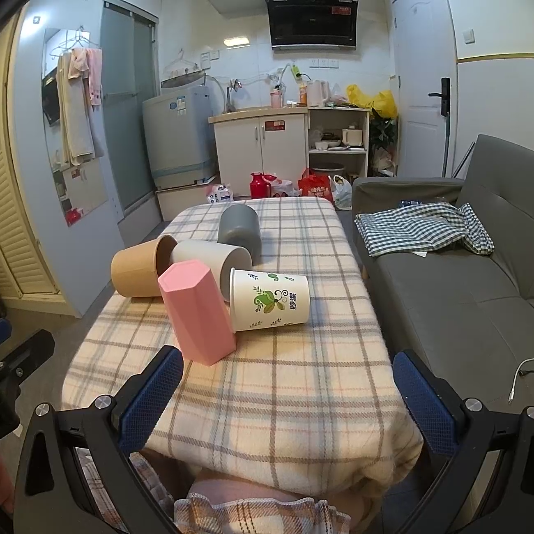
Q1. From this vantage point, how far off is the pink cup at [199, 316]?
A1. Around 8.4 inches.

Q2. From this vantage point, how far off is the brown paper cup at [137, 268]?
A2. Around 11.3 inches.

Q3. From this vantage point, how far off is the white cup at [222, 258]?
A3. Around 11.2 inches.

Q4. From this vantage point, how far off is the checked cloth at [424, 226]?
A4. Around 32.0 inches.

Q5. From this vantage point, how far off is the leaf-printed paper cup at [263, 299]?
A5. Around 9.7 inches.

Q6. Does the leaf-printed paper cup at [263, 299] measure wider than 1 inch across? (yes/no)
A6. Yes.

